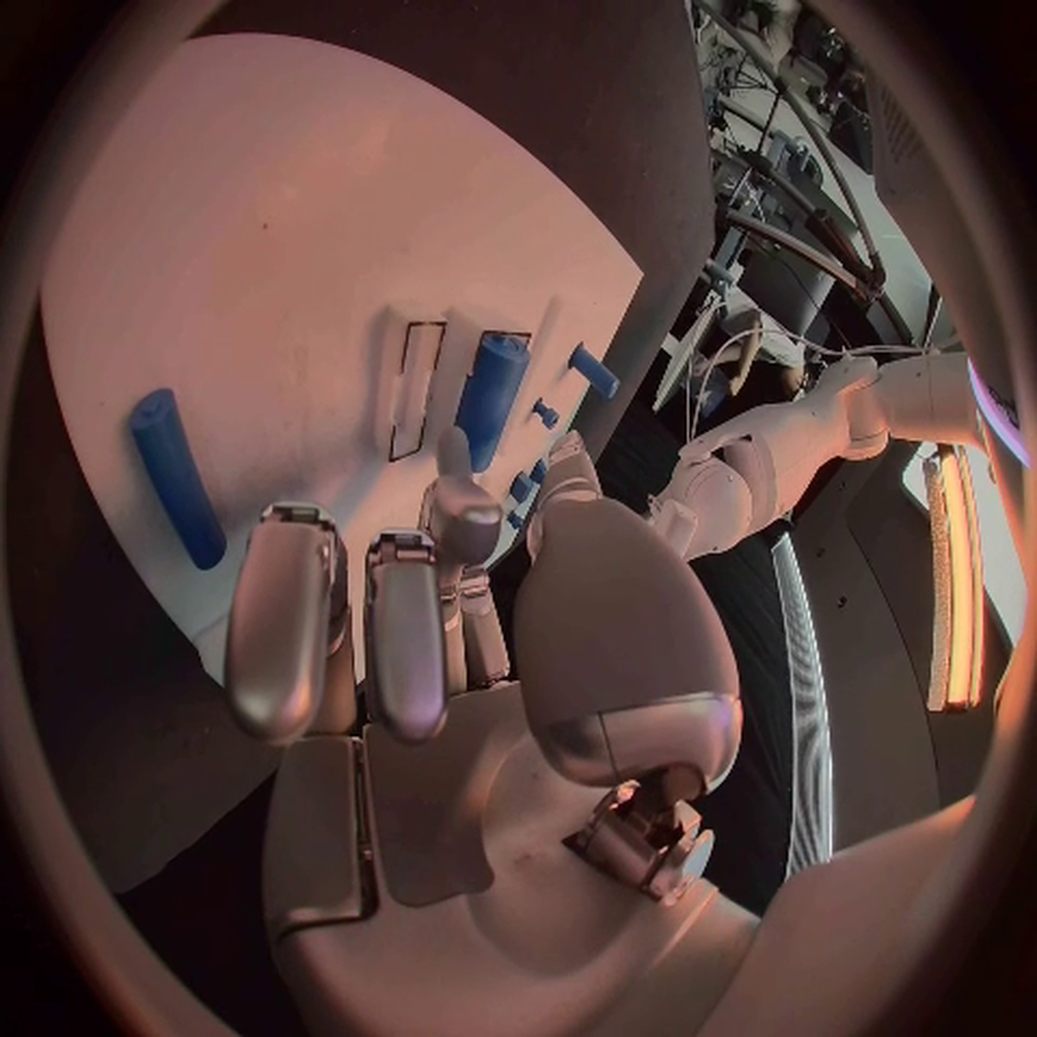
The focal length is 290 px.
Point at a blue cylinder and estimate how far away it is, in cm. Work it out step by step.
Pixel: (487, 398)
Opposite edges: (463, 392), (507, 407)
Size in the image = sqrt((507 - 463)^2 + (407 - 392)^2) = 46 px
Actual size: about 2.2 cm
Distance from the camera = focal length * actual size / size in the image = 290 * 2.2 / 46 = 13.9 cm
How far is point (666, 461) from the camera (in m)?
1.94
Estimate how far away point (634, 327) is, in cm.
33.3
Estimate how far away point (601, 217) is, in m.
0.15
